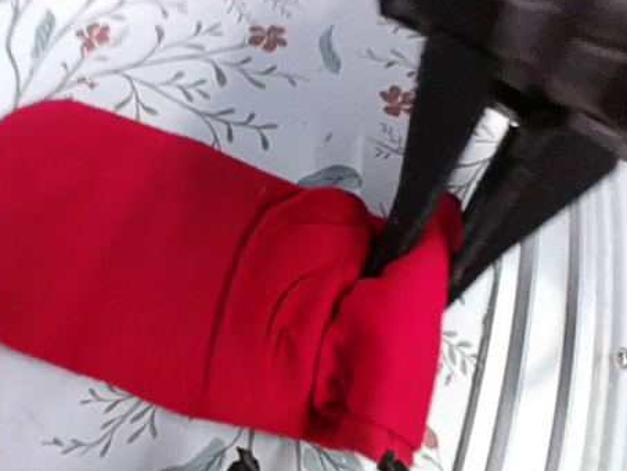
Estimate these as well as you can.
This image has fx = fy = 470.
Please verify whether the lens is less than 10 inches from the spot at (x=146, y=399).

Yes.

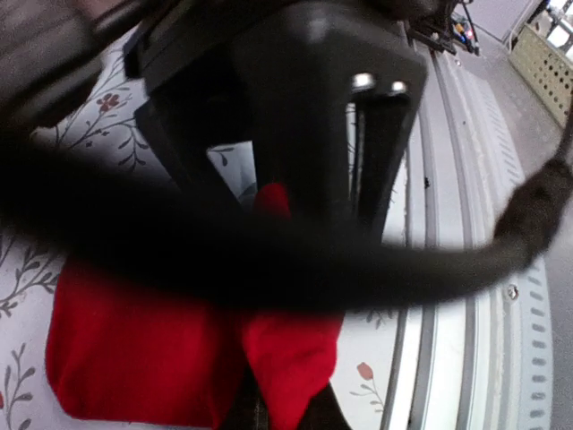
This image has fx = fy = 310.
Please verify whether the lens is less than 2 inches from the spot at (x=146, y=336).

No.

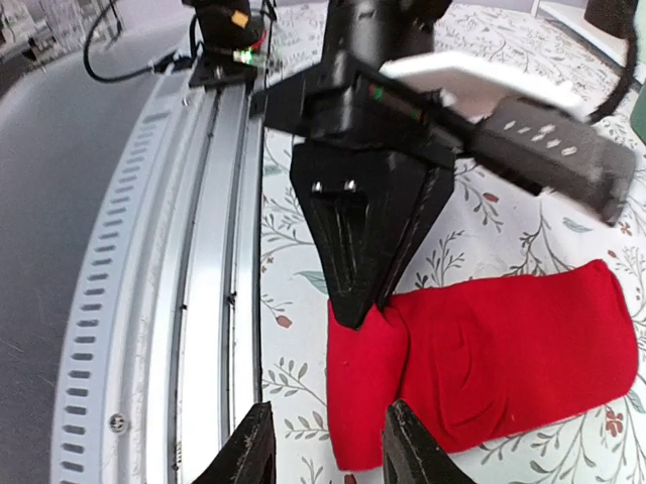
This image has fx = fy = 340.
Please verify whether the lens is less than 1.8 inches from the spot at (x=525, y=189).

No.

